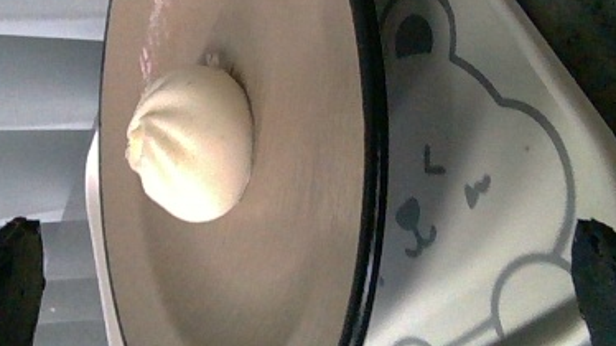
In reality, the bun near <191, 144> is 5 centimeters wide.
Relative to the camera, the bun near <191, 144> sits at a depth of 22 centimeters.
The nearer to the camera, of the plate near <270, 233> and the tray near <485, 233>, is the tray.
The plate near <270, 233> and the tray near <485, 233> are 8 centimeters apart.
